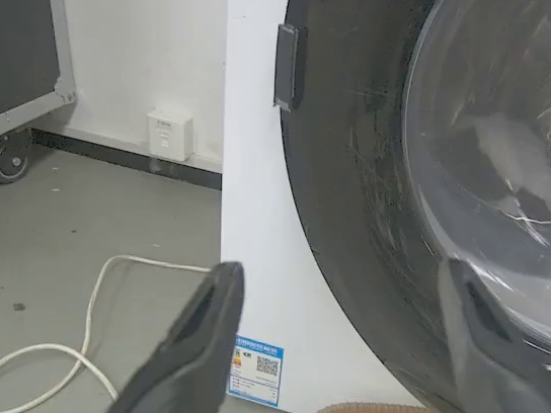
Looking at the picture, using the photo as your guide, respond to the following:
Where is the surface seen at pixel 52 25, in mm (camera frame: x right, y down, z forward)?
(-452, -368, 1102)

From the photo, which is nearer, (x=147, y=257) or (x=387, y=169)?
(x=387, y=169)

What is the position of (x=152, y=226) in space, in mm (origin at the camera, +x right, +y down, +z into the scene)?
(-249, 43, 1057)

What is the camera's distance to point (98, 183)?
1.206m

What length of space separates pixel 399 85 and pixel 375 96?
0.070ft

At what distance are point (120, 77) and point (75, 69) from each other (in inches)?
4.44

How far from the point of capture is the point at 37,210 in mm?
1095

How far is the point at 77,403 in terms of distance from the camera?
67.3cm

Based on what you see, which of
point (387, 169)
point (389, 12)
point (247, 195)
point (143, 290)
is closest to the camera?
point (389, 12)

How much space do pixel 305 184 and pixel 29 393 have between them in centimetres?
51.5

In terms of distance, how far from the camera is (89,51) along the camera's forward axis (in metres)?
1.159

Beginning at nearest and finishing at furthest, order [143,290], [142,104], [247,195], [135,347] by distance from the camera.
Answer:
[247,195] → [135,347] → [143,290] → [142,104]

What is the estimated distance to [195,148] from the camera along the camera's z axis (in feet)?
3.863

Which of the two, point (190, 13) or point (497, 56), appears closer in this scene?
point (497, 56)

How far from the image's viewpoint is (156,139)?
117.7cm

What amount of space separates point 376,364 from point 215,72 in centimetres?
73.1

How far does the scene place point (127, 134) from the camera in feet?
4.035

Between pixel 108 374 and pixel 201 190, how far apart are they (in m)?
0.556

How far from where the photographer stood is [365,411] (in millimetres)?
492

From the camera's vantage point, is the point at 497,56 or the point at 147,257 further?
the point at 147,257

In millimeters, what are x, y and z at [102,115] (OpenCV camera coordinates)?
(-397, -207, 1230)

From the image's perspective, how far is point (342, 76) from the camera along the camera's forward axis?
0.384m

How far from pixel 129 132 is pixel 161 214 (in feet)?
0.807
